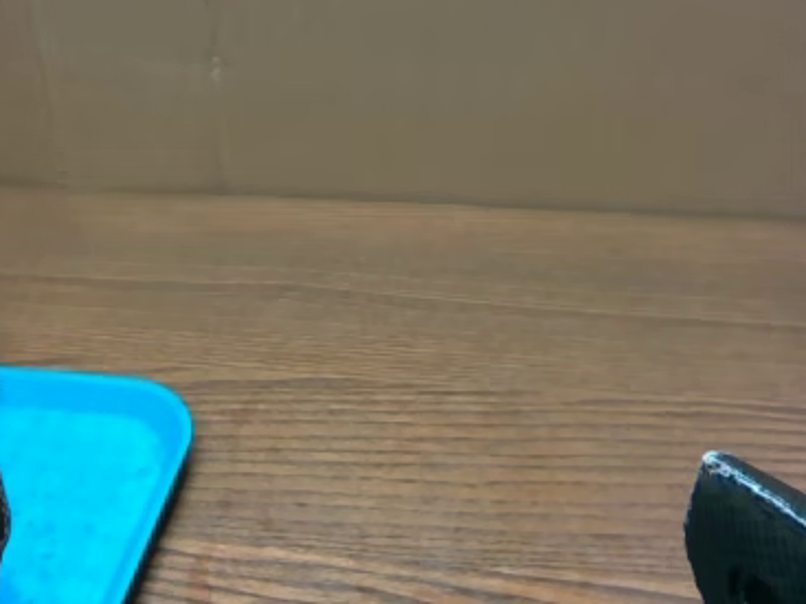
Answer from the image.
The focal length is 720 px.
is the gripper right of the tray at <86, 462>
True or false?
True
How far from the camera would you say the tray at <86, 462> is?
344 mm
